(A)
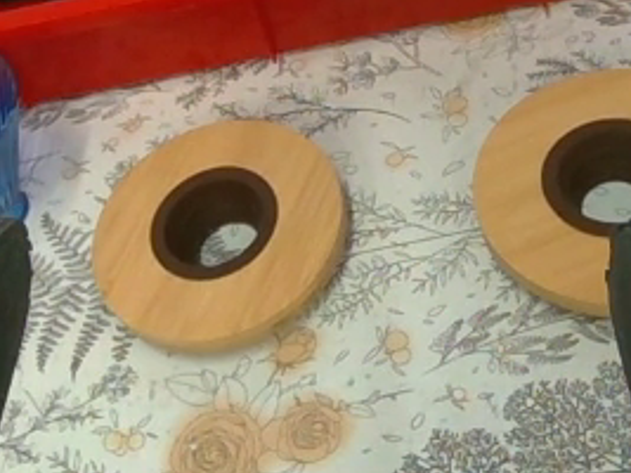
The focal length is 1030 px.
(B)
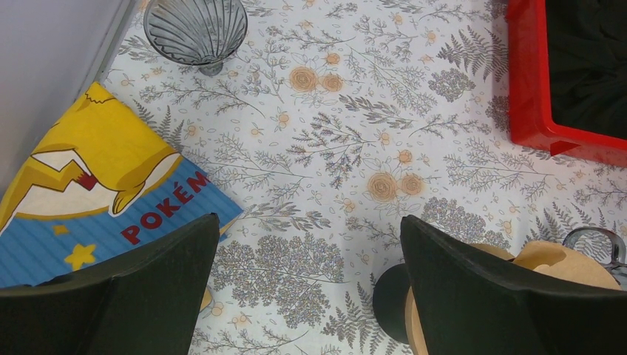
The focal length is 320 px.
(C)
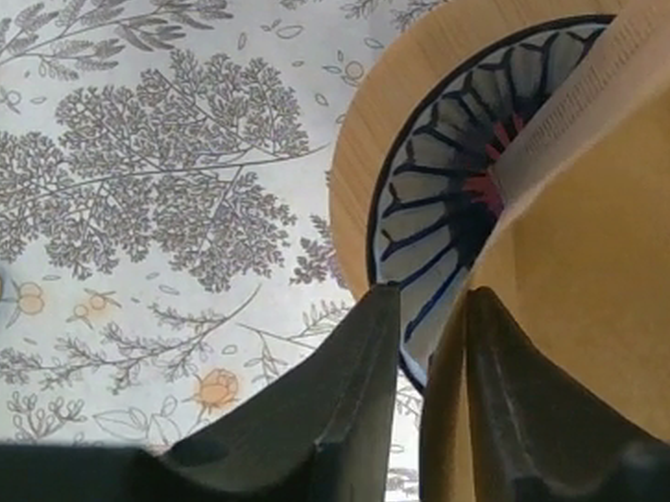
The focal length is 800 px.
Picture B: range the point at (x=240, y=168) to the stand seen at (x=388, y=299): 23.3 centimetres
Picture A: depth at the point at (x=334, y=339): 45.4 centimetres
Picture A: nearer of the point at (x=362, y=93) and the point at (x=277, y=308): the point at (x=277, y=308)
